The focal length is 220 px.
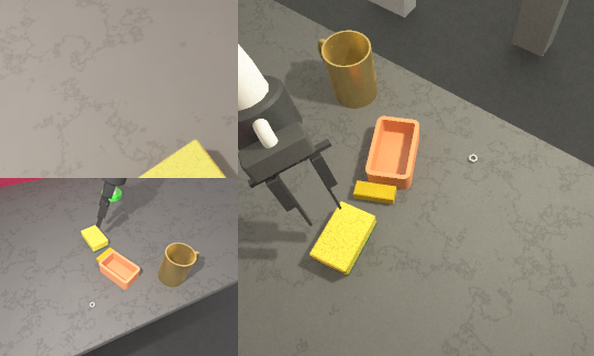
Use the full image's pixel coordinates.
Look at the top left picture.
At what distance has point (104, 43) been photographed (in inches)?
12.85

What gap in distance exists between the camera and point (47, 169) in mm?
256

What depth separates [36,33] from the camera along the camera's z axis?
36.7 centimetres

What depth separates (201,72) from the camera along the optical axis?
0.865 feet

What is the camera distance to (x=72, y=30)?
35.3cm

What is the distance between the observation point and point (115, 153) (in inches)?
9.56

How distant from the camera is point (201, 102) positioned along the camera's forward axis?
0.244 meters

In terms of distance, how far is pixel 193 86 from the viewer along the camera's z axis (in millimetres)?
257

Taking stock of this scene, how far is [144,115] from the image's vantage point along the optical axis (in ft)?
0.840
